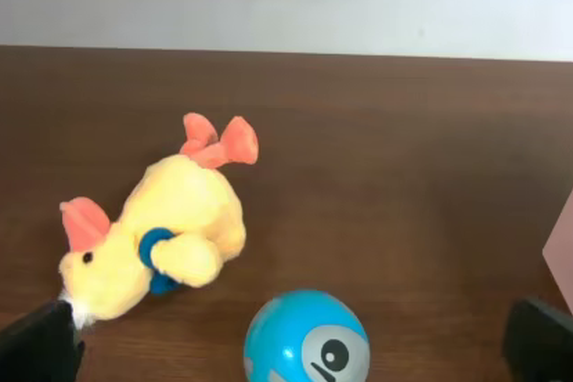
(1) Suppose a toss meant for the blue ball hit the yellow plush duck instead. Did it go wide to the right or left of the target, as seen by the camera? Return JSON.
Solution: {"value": "left"}
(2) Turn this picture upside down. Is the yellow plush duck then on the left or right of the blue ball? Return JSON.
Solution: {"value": "right"}
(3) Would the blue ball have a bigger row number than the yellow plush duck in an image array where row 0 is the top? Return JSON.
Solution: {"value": "yes"}
